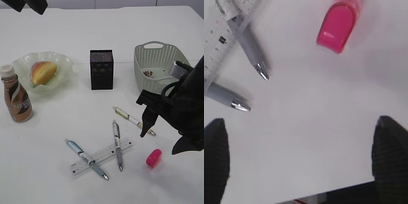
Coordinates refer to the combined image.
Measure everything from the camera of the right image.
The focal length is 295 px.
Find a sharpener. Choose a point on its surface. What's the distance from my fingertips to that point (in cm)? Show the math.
Where the fingertips would meet: pixel (298, 125), depth: about 12.1 cm
Sharpener: pixel (337, 29), depth: about 18.2 cm
Forward = object depth - fingertip depth = 18.2 - 12.1 = 6.1 cm
Right of the fingertips: about 2.4 cm
Down from the fingertips: about -4.7 cm
Distance = sqrt(forward^2 + right^2 + down^2) = sqrt(6.1^2 + 2.4^2 + (-4.7)^2) = 8.1 cm
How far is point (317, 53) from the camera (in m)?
0.229
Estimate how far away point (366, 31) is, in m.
0.213
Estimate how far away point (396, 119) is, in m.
0.229
